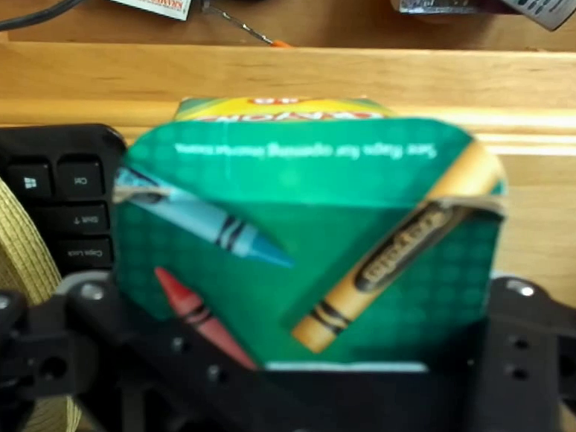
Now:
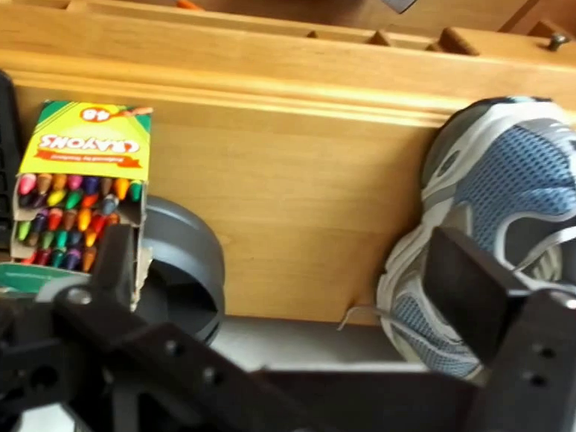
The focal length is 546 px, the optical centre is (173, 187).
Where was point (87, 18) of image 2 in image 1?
[208, 53]
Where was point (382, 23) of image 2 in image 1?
[512, 48]
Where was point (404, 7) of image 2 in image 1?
[558, 22]
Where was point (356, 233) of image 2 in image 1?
out of view
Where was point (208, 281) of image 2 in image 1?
hidden
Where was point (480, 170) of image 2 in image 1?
out of view
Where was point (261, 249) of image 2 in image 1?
hidden
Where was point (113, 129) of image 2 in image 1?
hidden
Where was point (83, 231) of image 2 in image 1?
hidden
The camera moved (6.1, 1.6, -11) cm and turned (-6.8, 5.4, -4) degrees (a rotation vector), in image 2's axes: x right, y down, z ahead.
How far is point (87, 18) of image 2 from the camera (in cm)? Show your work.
Same point in image 1: (208, 53)
Lens distortion: small
Corrected for the turn = (208, 53) rotated by (6.8, -5.4, 4) degrees = (169, -17)
Shift in x = 169 - 87 = 82 px
Pixels from centre = 169 - 173 = -4 px
Depth = (focal length × move right - pixels from centre × move ahead) / shift = (546 × 6.1 - (-4) × (-11)) / 82 = (3330.6 - 44) / 82 = 3286.6 / 82 = 40.1 cm
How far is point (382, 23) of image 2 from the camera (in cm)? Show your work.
Same point in image 1: (512, 48)
Lens distortion: small
Corrected for the turn = (512, 48) rotated by (6.8, -5.4, 4) degrees = (465, 8)
Shift in x = 465 - 382 = 83 px
Pixels from centre = 465 - 173 = 292 px
Depth = (focal length × move right - pixels from centre × move ahead) / shift = (546 × 6.1 - 292 × (-11)) / 83 = (3330.6 - (-3212)) / 83 = 6542.6 / 83 = 78.8 cm
